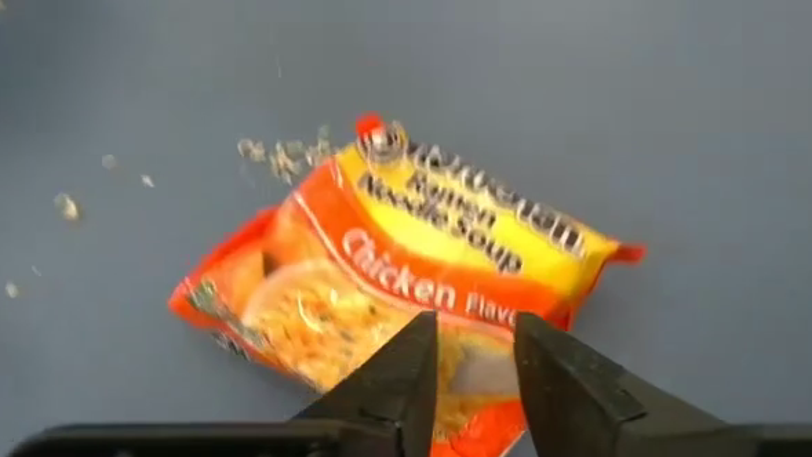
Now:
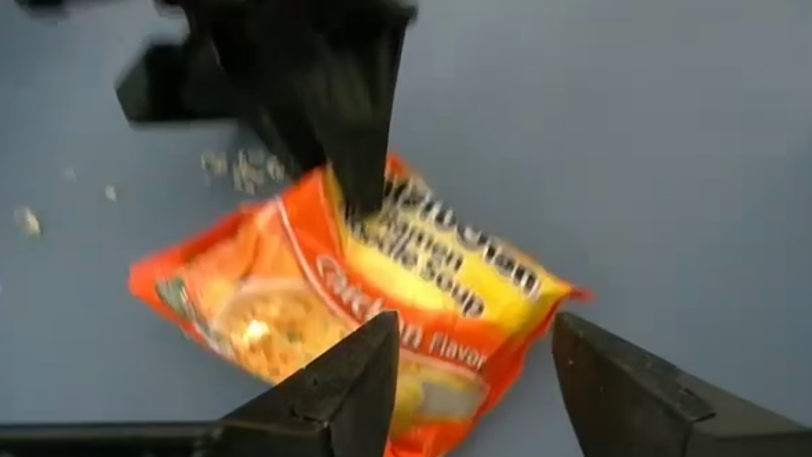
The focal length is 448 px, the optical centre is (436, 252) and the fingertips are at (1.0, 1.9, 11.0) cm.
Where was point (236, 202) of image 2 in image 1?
[270, 194]
